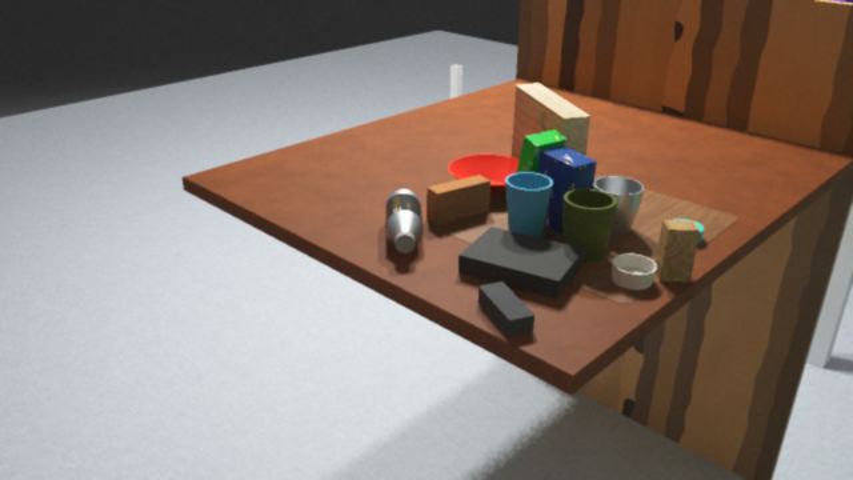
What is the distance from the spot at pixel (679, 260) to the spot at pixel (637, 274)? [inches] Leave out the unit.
2.7
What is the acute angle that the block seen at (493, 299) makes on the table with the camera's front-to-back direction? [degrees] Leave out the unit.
22
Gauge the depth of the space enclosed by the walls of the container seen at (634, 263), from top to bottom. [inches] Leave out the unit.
0.8
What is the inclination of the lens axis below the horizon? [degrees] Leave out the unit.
27
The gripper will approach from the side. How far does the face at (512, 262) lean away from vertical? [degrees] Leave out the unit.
88
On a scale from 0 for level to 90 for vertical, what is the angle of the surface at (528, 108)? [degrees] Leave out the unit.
90
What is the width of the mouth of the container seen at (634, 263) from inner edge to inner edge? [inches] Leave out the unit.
2.3
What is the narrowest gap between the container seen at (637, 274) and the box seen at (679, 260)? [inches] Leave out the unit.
0.3
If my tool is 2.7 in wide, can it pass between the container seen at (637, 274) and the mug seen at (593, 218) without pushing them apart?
no
